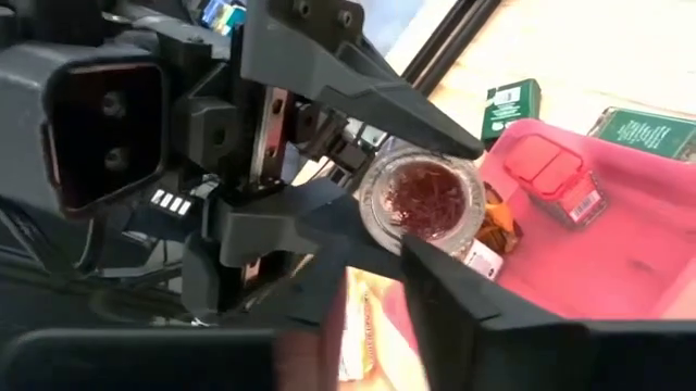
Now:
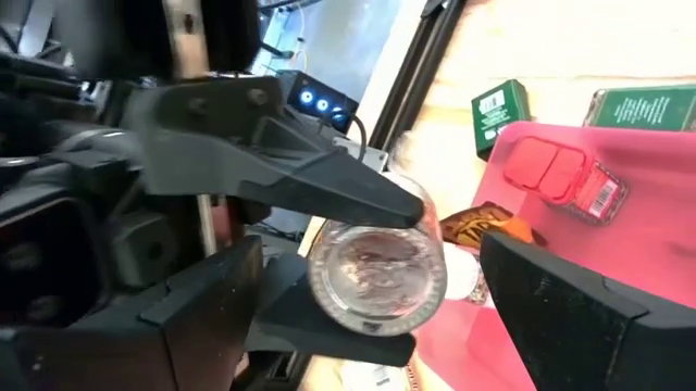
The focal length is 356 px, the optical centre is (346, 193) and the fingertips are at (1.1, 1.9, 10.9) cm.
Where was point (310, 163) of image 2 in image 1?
[387, 87]
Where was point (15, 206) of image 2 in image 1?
[114, 56]
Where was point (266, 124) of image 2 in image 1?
[345, 48]
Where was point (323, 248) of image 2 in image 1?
[373, 172]
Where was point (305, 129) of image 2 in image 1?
[379, 60]
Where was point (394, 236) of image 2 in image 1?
[444, 171]
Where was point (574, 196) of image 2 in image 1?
[562, 195]
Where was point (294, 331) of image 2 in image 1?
[329, 238]
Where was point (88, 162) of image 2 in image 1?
[179, 37]
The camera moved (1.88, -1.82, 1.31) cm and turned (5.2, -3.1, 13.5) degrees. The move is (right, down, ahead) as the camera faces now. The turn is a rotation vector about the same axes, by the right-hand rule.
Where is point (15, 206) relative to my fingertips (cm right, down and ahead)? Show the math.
Same point in image 1: (114, 56)
Lens distortion: small
Corrected for the turn = (114, 56) rotated by (-5.2, 3.1, -13.5) degrees = (125, 147)
Parallax in x = 125 - 15 = 110 px
Pixels from centre = 125 - 346 = -221 px
Depth = (focal length * move right - pixels from centre * move ahead) / parallax = (356 * 1.88 - (-221) * 1.31) / 110 = (669.28 - (-289.51)) / 110 = 958.79 / 110 = 8.7 cm
Right of the camera = (x - centre x) * depth / focal length = (15 - 346) * 8.7 / 356 = -8.1 cm
Down from the camera = (y - centre y) * depth / focal length = (206 - 193) * 8.7 / 356 = 0.3 cm
Offset = (right, down, depth) - fingertips = (-8.1, 0.3, 8.7) - (1.1, 1.9, 10.9) = (-9.2, -1.6, -2.2) cm
Between the fingers? no
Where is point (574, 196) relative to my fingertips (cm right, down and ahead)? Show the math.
Same point in image 1: (562, 195)
Lens distortion: small
Corrected for the turn = (562, 195) rotated by (-5.2, 3.1, -13.5) degrees = (587, 173)
Parallax in y = 173 - 196 = -23 px
Pixels from centre = 173 - 193 = -20 px
Depth = (focal length * move down - pixels from centre * move ahead) / parallax = (356 * (-1.82) - (-20) * 1.31) / (-23) = (-647.92 - (-26.2)) / (-23) = -621.72 / (-23) = 27.0 cm
Right of the camera ~ 17.6 cm
Down from the camera ~ 0.2 cm
Offset = (right, down, depth) - fingertips = (17.6, 0.2, 27.0) - (1.1, 1.9, 10.9) = (16.5, -1.7, 16.1) cm
Between the fingers? no
